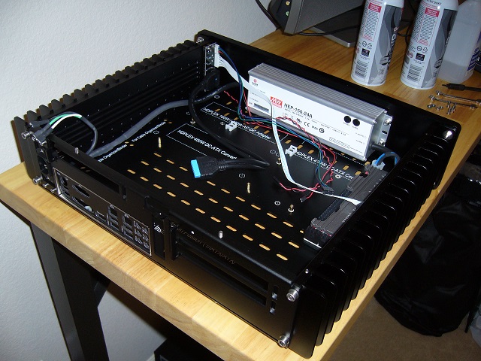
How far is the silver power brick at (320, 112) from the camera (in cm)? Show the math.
Edges: (248, 80), (387, 136)
Real span ~ 23.0 cm
Apparent span = sqrt((387 - 248)**2 + (136 - 80)**2) = 150 px
Focal length ~ 490 px
Depth = focal length * real span / apparent span = 490 * 23.0 / 150 = 75.1 cm
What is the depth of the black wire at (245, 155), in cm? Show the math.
Edges: (211, 70), (249, 169)
Real span ~ 15.6 cm
Apparent span = sqrt((249 - 211)**2 + (169 - 70)**2) = 106 px
Depth = focal length * real span / apparent span = 490 * 15.6 / 106 = 72.1 cm
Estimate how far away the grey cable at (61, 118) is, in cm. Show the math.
Edges: (34, 132), (96, 145)
Real span ~ 7.9 cm
Apparent span = sqrt((96 - 34)**2 + (145 - 132)**2) = 63 px
Depth = focal length * real span / apparent span = 490 * 7.9 / 63 = 61.4 cm
